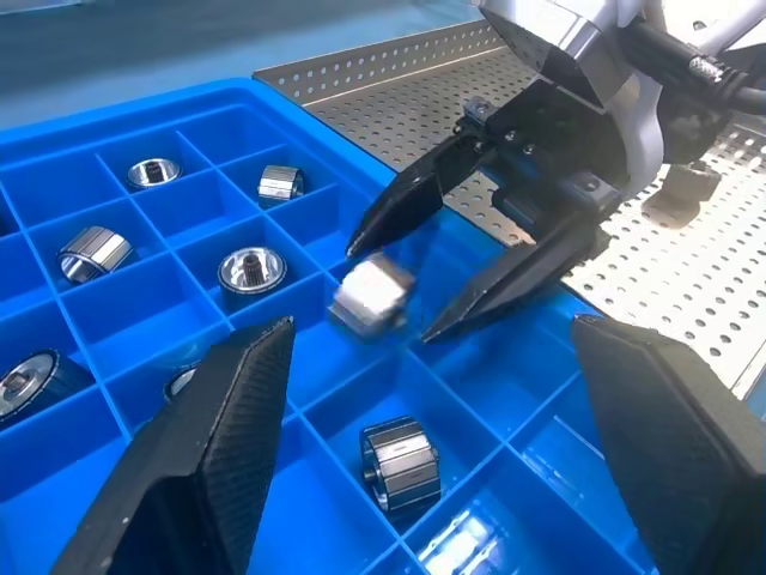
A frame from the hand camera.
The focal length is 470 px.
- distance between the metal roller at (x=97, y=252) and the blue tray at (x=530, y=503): 22cm
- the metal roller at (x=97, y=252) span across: 3cm
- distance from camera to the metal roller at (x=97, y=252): 22cm
